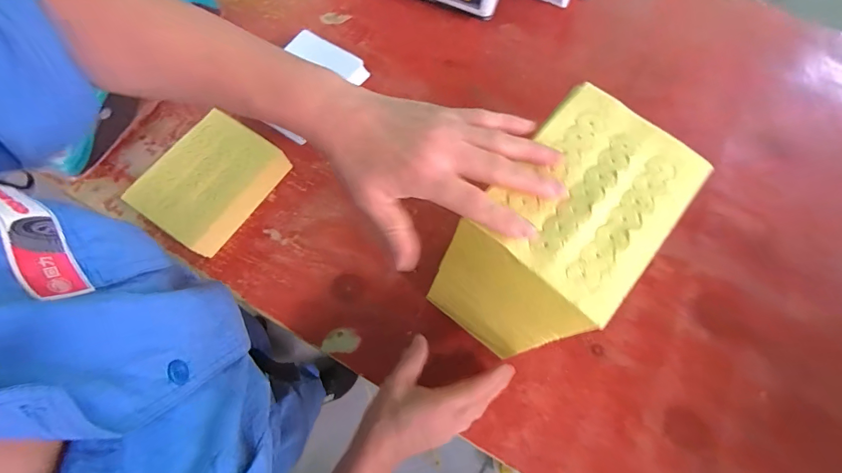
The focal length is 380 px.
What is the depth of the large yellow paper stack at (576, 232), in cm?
36.6
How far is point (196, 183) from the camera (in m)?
0.47
